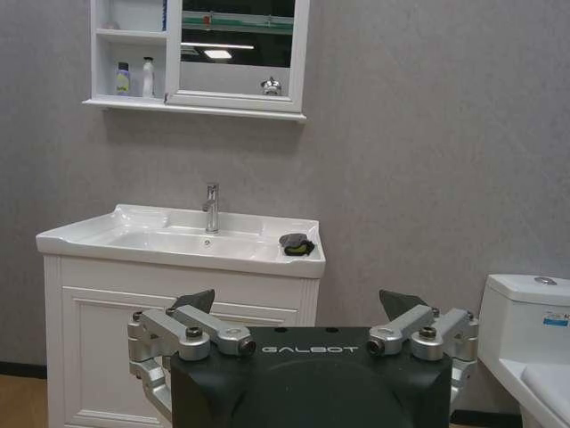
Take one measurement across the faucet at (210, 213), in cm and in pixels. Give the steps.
Physical span ≈ 18.6 cm
Endpoints: (210, 183), (210, 233)
Span in the image = 233 − 183 = 50 px
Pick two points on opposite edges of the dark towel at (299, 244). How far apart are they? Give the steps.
Physical span ≈ 10.3 cm
Endpoints: (281, 244), (313, 244)
Span in the image = 313 − 281 = 32 px
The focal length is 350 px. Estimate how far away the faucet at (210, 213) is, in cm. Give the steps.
Depth = focal length × physical span ÷ span in the image = 350 × 18.6 ÷ 50 = 130.2 cm
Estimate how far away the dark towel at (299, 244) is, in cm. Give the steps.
Depth = focal length × physical span ÷ span in the image = 350 × 10.3 ÷ 32 = 112.7 cm
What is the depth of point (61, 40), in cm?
129.0
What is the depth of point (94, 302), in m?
0.96
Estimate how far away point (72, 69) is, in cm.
130.4
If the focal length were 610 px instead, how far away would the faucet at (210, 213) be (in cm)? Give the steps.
Depth = focal length × physical span ÷ span in the image = 610 × 18.6 ÷ 50 = 226.9 cm
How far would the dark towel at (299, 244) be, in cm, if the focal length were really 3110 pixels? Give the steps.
Depth = focal length × physical span ÷ span in the image = 3110 × 10.3 ÷ 32 = 1001.0 cm
